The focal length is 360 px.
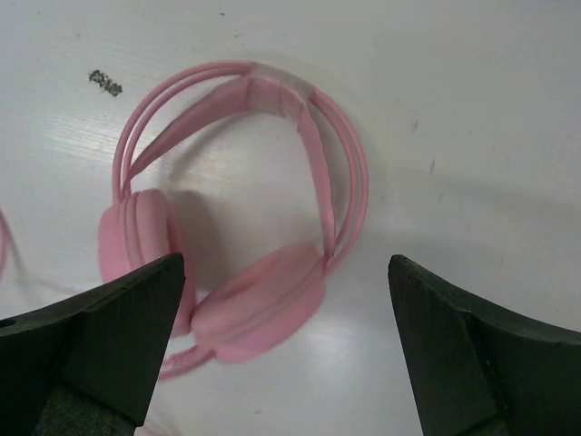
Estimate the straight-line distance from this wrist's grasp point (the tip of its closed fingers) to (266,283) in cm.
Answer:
7.8

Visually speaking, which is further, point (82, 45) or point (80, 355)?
point (82, 45)

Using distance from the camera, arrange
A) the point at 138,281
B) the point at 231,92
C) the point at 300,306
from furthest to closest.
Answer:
the point at 231,92, the point at 300,306, the point at 138,281

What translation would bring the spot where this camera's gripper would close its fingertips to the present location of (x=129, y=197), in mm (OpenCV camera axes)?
(-104, -31, 82)

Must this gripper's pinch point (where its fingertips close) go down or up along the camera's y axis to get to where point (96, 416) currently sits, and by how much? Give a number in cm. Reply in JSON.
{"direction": "down", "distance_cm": 3.1}

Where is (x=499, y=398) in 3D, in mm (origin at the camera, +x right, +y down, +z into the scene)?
(38, 34, 66)

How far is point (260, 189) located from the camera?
1.001 ft

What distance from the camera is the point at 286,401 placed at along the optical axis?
1.069 feet

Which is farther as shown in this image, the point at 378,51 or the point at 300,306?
the point at 378,51

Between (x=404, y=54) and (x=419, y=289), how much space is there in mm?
248

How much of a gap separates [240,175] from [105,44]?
0.15 m

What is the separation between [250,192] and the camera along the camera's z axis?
305 millimetres

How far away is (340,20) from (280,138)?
0.358 feet

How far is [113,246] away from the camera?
21.7 centimetres

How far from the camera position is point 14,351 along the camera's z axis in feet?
0.20

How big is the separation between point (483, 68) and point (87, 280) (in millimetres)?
387

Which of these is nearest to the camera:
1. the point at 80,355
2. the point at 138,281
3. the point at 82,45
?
the point at 80,355

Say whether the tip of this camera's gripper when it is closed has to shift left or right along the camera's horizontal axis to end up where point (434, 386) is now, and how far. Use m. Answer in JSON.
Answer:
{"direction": "right", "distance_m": 0.044}

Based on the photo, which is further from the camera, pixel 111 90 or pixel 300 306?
pixel 111 90

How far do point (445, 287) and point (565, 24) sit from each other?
1.059ft

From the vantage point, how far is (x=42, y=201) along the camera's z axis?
0.30 meters

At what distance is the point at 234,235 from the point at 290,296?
107mm

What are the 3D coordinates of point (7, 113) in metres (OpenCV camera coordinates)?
(-0.242, -0.085, 0.294)

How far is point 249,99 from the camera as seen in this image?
275 mm

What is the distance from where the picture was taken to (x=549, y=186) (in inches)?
12.23

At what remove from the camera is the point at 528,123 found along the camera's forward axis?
0.30 meters

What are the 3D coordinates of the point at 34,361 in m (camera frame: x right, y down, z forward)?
(-0.050, 0.028, 0.067)
